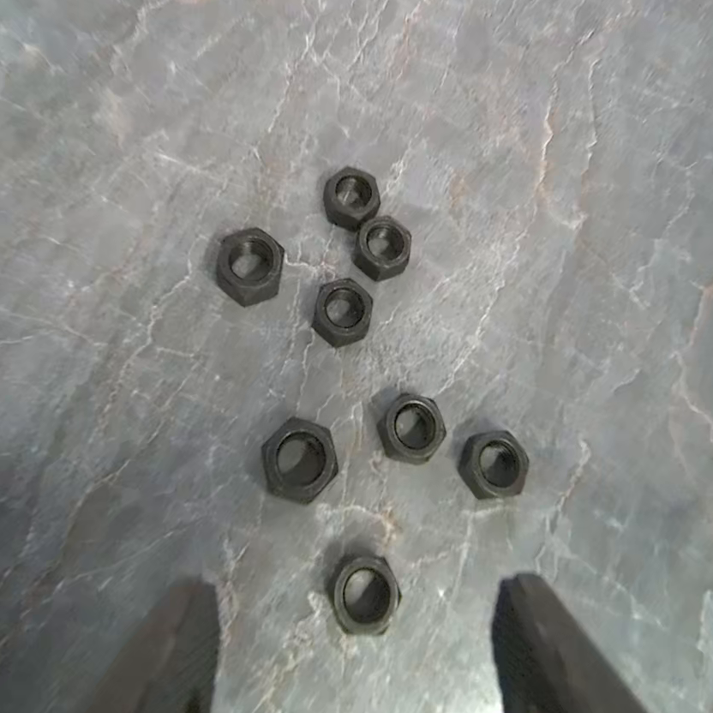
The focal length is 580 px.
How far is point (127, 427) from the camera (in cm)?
19.6
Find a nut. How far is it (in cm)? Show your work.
Location: (298, 451)
Edge pixels: (269, 490), (328, 431)
Apparent span = √((328 - 269)² + (490 - 431)²) = 83 px
Actual span ≈ 2.6 cm
Distance = focal length × actual span / apparent span = 580 × 2.6 / 83 = 18.2 cm
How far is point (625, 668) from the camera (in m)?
0.19
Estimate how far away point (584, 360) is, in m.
0.23
